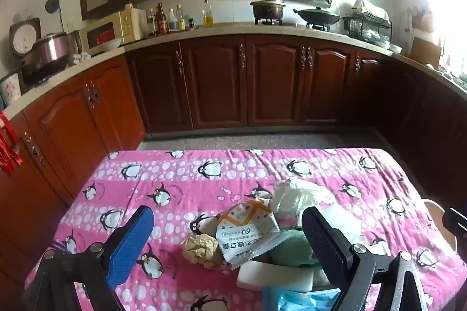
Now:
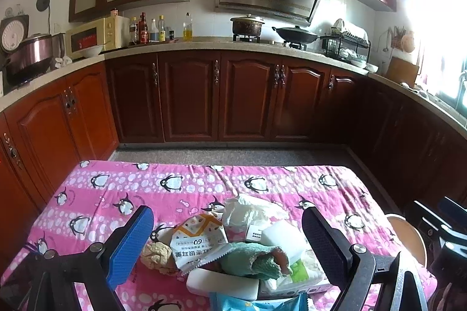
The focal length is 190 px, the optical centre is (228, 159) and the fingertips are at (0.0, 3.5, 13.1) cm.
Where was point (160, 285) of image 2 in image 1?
[204, 280]
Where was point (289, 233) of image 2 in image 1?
[344, 218]
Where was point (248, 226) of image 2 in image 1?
[297, 212]
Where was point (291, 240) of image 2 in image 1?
[347, 225]
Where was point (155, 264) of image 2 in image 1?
[199, 258]
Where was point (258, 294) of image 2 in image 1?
[312, 285]
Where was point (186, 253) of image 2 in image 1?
[234, 245]
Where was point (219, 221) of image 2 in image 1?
[268, 208]
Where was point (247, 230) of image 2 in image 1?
[297, 216]
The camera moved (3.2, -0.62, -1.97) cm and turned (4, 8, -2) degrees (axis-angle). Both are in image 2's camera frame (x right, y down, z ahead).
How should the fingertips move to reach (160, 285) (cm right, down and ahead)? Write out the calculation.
Match in image 1: (204, 280)
Lens distortion: too large to triangulate
Depth ≈ 22.7 cm
Right of the camera ≈ -10.1 cm
Down from the camera ≈ 19.1 cm
From the fingertips = (right, down, depth) - fingertips = (-10.1, 19.1, 22.7) - (0.0, 3.5, 13.1) = (-10.1, 15.6, 9.6) cm
Would closing now pinch that exact spot? no
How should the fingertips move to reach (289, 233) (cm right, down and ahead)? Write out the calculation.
Match in image 1: (344, 218)
Lens distortion: too large to triangulate
Depth ≈ 23.1 cm
Right of the camera ≈ 8.2 cm
Down from the camera ≈ 10.0 cm
From the fingertips = (right, down, depth) - fingertips = (8.2, 10.0, 23.1) - (0.0, 3.5, 13.1) = (8.2, 6.5, 10.0) cm
Would closing now pinch that exact spot? no
